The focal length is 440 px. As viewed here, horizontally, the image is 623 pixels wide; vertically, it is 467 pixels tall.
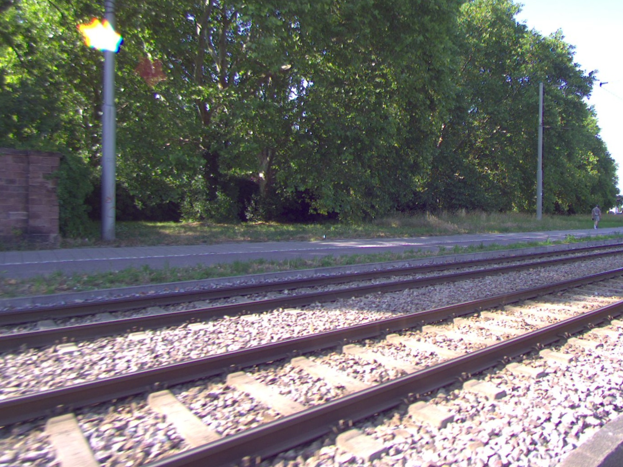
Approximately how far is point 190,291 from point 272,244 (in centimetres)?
684

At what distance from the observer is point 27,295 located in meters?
6.79

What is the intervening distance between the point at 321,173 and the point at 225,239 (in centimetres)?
962

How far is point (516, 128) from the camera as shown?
37936 mm

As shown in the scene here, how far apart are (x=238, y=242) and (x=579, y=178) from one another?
6371 cm

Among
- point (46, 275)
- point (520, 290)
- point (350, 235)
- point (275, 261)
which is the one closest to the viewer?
point (520, 290)

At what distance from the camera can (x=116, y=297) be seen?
7245 mm

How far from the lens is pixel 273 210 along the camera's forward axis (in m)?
28.9

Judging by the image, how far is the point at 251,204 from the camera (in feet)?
111

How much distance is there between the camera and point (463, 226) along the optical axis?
22.0 m

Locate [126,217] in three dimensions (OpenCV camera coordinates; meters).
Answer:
(-10.25, -0.90, 25.90)

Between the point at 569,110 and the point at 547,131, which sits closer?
the point at 569,110

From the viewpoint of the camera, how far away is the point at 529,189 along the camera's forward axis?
40.6m

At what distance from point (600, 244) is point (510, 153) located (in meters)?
22.2

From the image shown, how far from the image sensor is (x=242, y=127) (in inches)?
708

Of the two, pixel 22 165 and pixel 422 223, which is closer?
pixel 22 165

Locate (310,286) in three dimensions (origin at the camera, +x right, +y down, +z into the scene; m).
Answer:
(0.00, 0.93, 8.22)

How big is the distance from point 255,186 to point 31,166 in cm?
2214

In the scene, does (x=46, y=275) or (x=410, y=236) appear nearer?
(x=46, y=275)

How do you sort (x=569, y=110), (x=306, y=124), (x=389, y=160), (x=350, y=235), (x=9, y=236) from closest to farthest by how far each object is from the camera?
(x=9, y=236)
(x=350, y=235)
(x=306, y=124)
(x=389, y=160)
(x=569, y=110)

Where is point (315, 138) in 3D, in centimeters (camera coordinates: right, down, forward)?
(20, -389, 1874)

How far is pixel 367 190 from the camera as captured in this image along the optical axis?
29848mm

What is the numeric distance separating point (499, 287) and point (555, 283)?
104 centimetres
